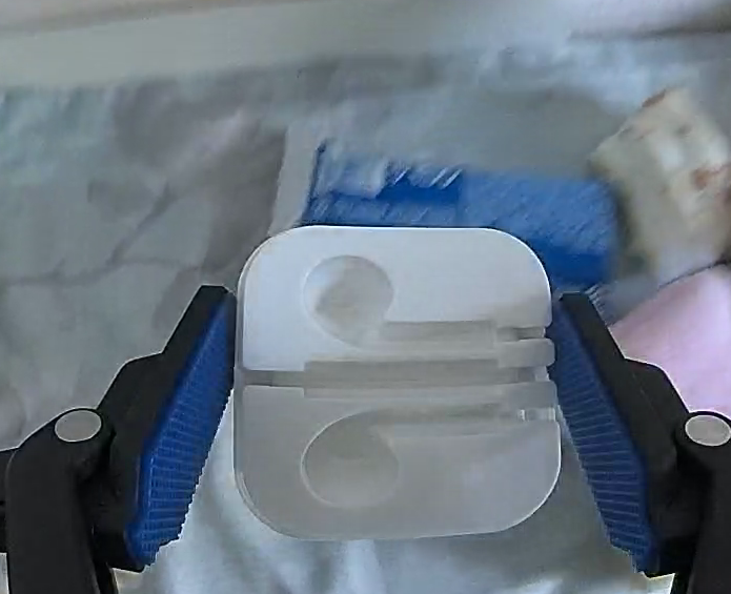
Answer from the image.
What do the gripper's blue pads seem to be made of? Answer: Ribbed rubber or soft plastic
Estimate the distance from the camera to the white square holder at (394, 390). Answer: 11.8 centimetres
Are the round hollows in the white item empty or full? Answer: Empty
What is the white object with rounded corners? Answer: It looks like an earbud case insert or holder with two molded earbud-shaped recesses.
